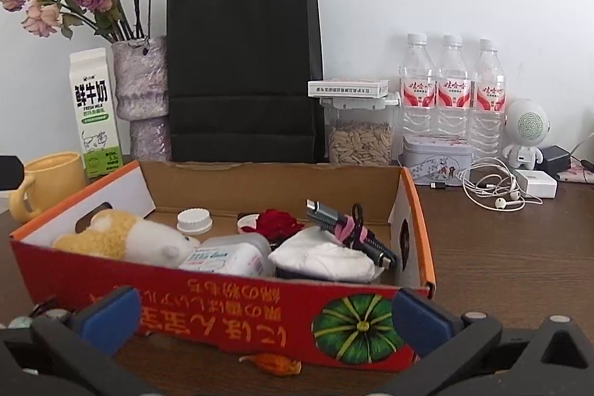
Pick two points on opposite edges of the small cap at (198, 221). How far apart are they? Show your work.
Physical size ≈ 3.9 cm
Endpoints: (177, 221), (212, 221)
Size in pixels = 212 − 177 = 35 px
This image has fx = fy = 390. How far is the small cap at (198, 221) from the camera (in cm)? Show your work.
Distance from the camera = focal length × physical size / size in pixels = 390 × 3.9 / 35 = 43.5 cm
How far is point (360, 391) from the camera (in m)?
0.22
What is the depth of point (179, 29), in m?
0.60
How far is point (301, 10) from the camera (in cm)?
52.5
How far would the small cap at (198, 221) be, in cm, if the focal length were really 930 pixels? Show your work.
Distance from the camera = focal length × physical size / size in pixels = 930 × 3.9 / 35 = 103.6 cm
